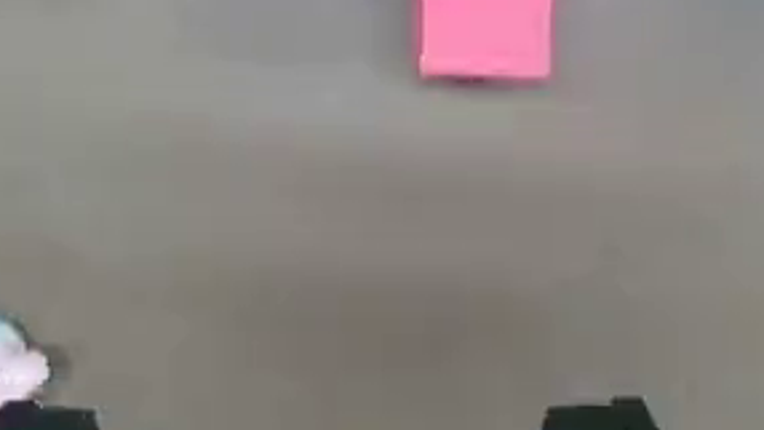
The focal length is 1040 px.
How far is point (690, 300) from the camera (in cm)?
62.0
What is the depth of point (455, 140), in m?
0.609
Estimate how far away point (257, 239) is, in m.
0.614
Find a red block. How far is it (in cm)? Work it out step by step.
Location: (490, 12)
Edge pixels: (415, 12), (554, 12)
Size in pixels = 554 - 415 = 139 px
True size ≈ 6.4 cm
Distance = focal length · true size / size in pixels = 1040 · 6.4 / 139 = 47.9 cm
